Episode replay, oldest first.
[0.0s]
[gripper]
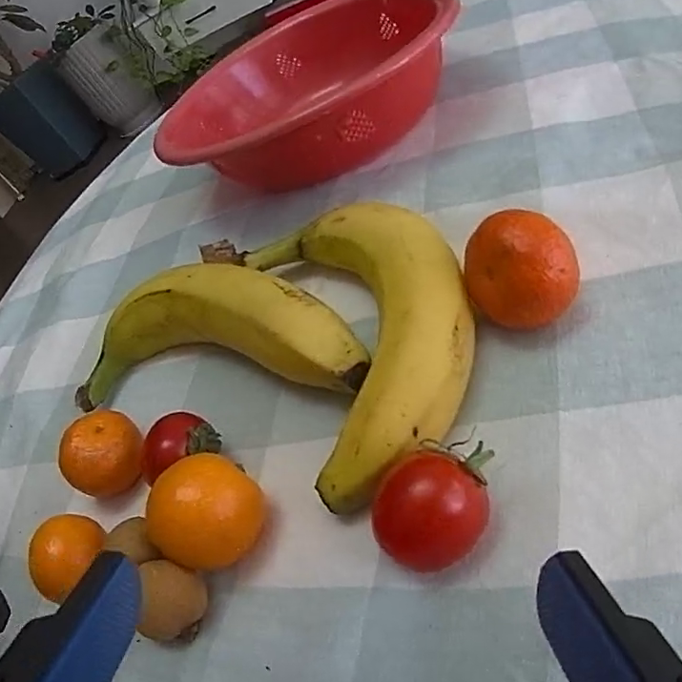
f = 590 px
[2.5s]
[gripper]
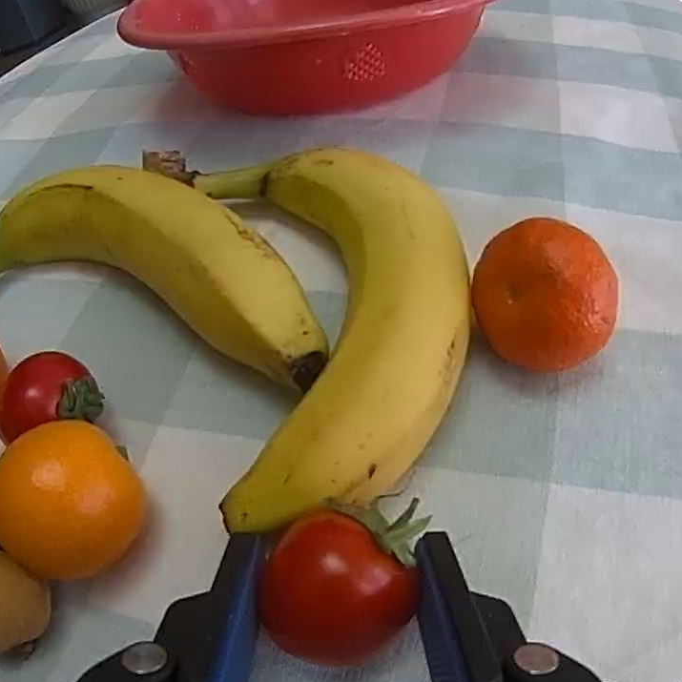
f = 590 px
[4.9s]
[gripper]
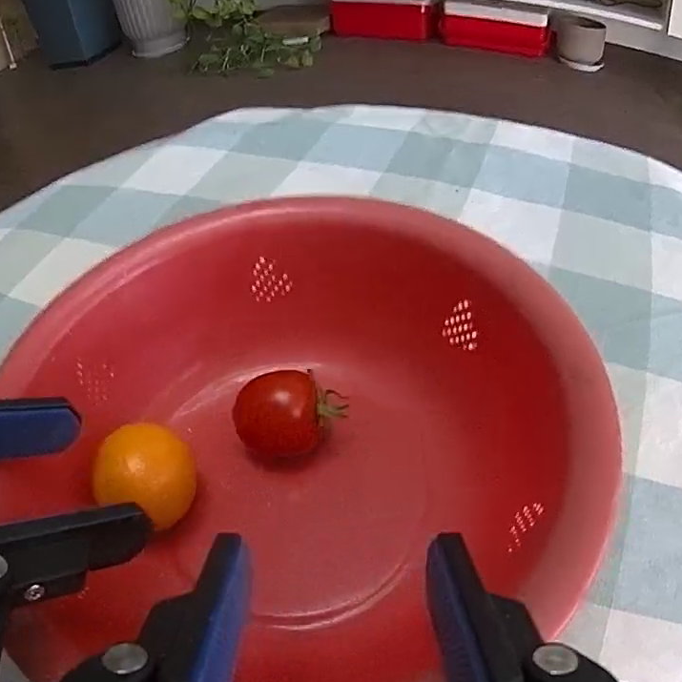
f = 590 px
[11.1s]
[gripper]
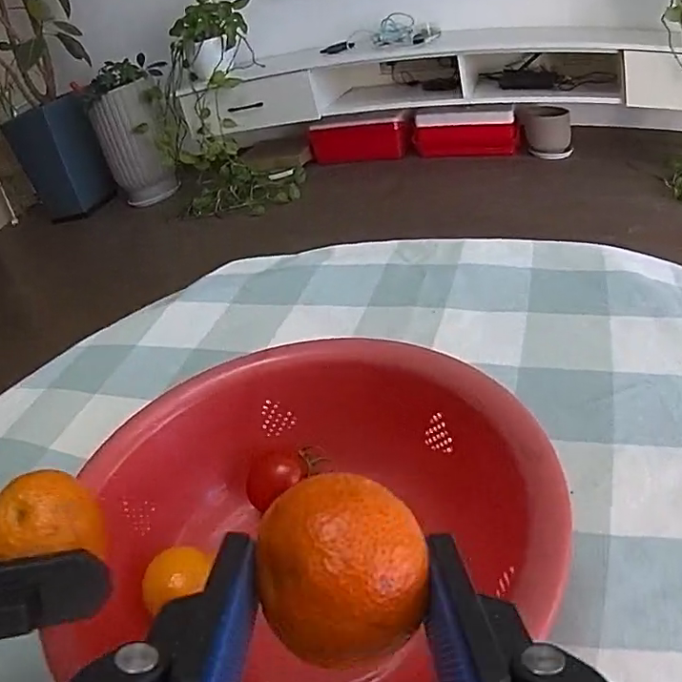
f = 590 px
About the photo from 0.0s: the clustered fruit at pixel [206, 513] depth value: 17.2 cm
